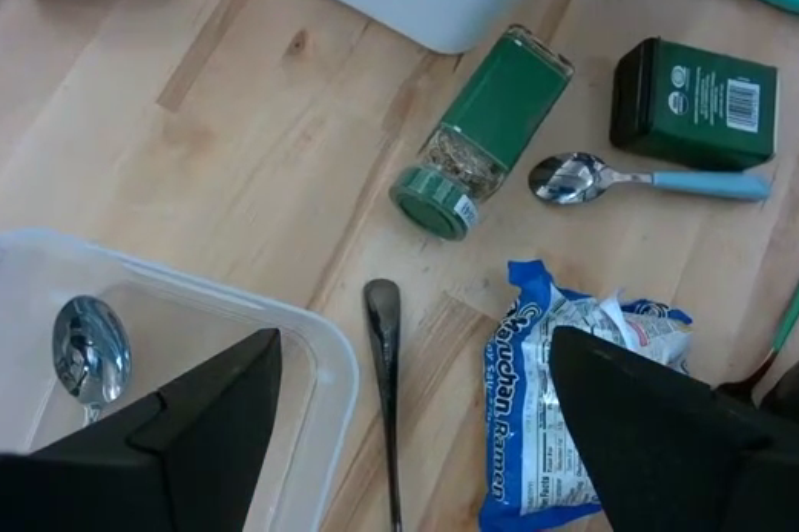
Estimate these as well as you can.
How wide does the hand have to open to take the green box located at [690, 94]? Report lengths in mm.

90

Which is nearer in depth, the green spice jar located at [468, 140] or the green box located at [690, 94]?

green spice jar

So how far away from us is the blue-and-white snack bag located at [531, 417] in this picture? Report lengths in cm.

22.9

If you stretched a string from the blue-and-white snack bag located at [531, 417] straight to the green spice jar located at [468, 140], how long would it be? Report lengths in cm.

13.2

